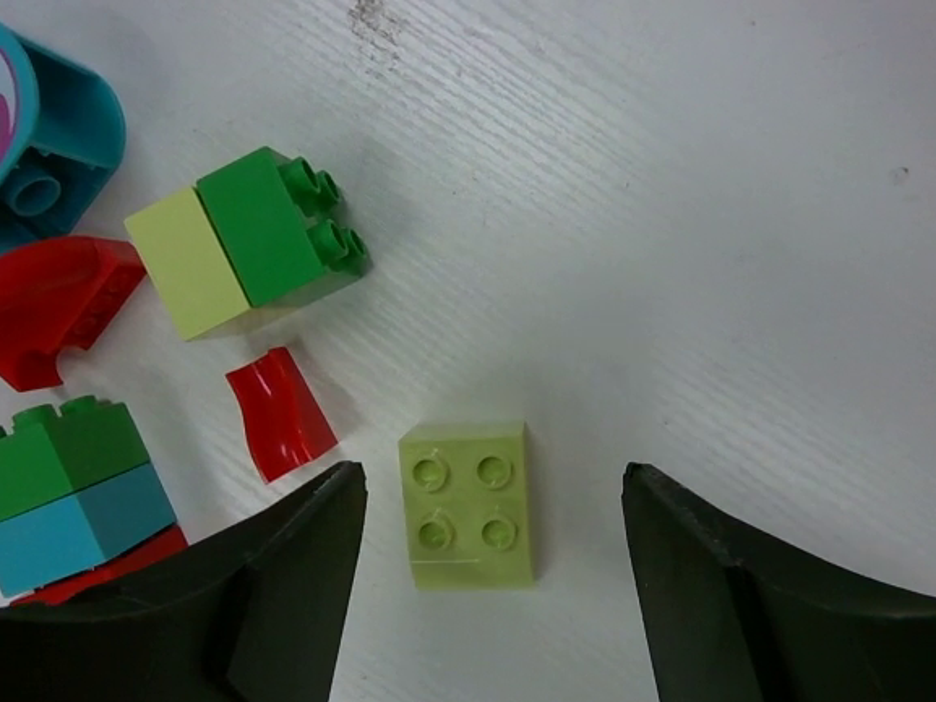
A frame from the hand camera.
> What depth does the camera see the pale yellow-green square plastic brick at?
161 mm
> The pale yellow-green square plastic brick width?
31 mm
